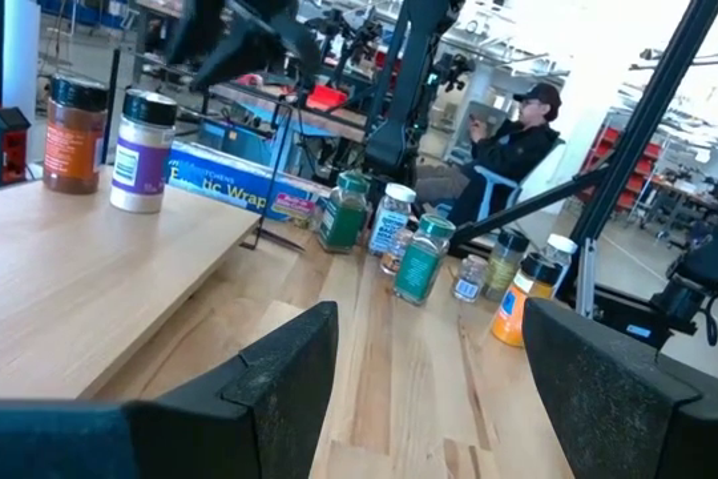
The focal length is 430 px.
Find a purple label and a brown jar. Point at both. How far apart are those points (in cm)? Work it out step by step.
Purple label: pixel (140, 160), depth ≈ 40.5 cm
Brown jar: pixel (79, 93), depth ≈ 37.9 cm
Offset in the image plane ≈ 6.8 cm
Depth offset = 40.5 - 37.9 = 2.6 cm
Distance = sqrt(offset in the image plane^2 + depth offset^2) = sqrt(6.8^2 + 2.6^2) = 7.3 cm
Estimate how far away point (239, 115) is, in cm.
233.3
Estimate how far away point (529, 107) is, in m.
2.44
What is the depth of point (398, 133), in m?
0.68
